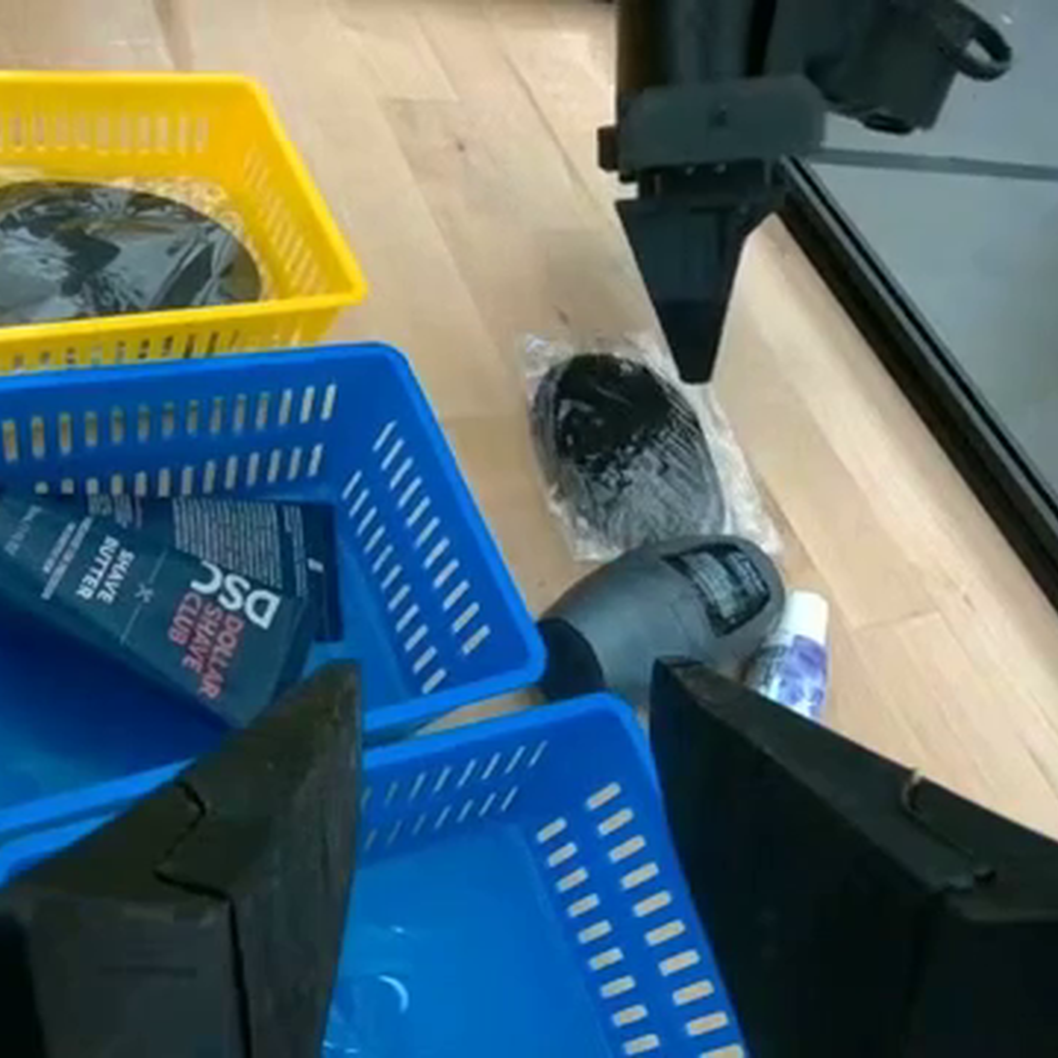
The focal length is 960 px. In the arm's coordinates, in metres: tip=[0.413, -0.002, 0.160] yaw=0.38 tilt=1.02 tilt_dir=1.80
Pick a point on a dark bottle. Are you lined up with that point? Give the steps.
Dark bottle: at (104, 589)
Spot straight below the gripper: (294, 992)
Error right in the picture ≈ -0.059 m
Error up in the picture ≈ 0.073 m
Picture right, in the arm's axes = (cos(yaw), sin(yaw)) = (cos(0.38), sin(0.38)) = (0.929, 0.371)
Picture up, in the arm's axes = (-sin(yaw), cos(yaw)) = (-0.371, 0.929)
Move = error right × picture right + error up × picture up = -0.059 × (0.929, 0.371) + 0.073 × (-0.371, 0.929) = (-0.082, 0.046) m
Target = tip + move = (0.413, -0.002) + (-0.082, 0.046) = (0.331, 0.044) m
Length of the move = √((-0.082)² + 0.046²) = 0.094 m
Lined up (within 0.02 m)? 0.094 ≥ 0.02, so no
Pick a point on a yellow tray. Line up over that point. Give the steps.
Yellow tray: at (307, 236)
Spot straight below the gripper: (294, 992)
Error right in the picture ≈ -0.022 m
Error up in the picture ≈ 0.215 m
Picture right, in the arm's axes = (cos(yaw), sin(yaw)) = (cos(0.38), sin(0.38)) = (0.929, 0.371)
Picture up, in the arm's axes = (-sin(yaw), cos(yaw)) = (-0.371, 0.929)
Move = error right × picture right + error up × picture up = -0.022 × (0.929, 0.371) + 0.215 × (-0.371, 0.929) = (-0.100, 0.192) m
Target = tip + move = (0.413, -0.002) + (-0.100, 0.192) = (0.313, 0.190) m
Length of the move = √((-0.100)² + 0.192²) = 0.216 m
Lined up before moving (within 0.02 m)? 0.216 ≥ 0.02, so no
